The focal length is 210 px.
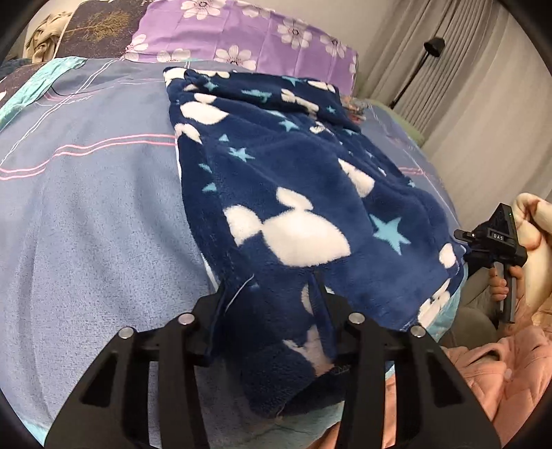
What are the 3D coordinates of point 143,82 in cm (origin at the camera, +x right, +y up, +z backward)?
(-28.2, 30.7, -31.8)

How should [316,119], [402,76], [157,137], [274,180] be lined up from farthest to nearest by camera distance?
1. [402,76]
2. [316,119]
3. [157,137]
4. [274,180]

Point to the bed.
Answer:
(86, 214)

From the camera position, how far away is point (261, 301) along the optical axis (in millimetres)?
109

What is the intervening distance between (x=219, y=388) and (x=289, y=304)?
0.062 meters

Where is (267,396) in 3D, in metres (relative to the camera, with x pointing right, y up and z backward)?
(-0.003, -0.088, -0.083)

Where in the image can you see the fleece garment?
(293, 193)

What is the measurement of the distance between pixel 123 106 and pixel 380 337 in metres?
0.379

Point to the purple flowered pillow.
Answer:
[248,38]

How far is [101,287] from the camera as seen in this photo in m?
0.093

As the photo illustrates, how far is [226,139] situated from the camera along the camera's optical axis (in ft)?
0.633

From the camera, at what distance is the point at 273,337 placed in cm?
10.0

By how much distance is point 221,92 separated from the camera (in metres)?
0.263

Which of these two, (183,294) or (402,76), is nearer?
(183,294)

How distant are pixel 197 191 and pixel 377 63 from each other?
6.220ft

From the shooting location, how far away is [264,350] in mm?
96

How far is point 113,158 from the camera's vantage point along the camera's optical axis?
15.3 cm

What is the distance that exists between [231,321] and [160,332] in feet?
0.148

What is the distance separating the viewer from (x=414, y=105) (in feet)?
3.434

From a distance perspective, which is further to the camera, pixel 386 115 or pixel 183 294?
pixel 386 115
